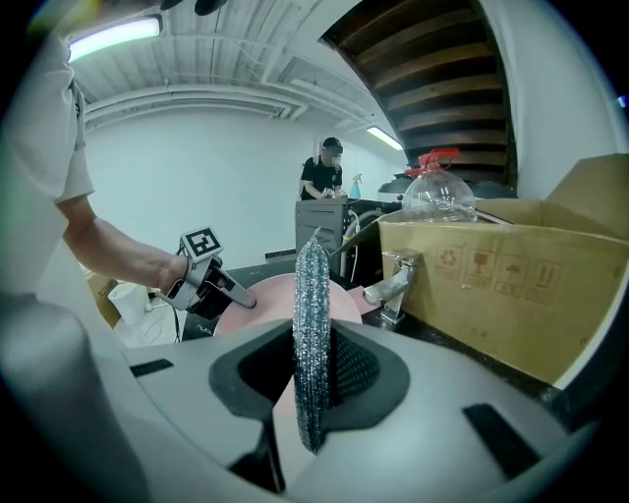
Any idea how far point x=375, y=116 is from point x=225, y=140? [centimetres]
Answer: Roughly 254.3 centimetres.
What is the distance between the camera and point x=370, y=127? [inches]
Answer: I'd say 85.1 inches.
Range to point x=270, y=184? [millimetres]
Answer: Roughly 2065 millimetres from the viewpoint.
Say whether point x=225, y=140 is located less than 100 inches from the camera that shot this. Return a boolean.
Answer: true
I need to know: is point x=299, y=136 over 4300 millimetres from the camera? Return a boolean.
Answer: false
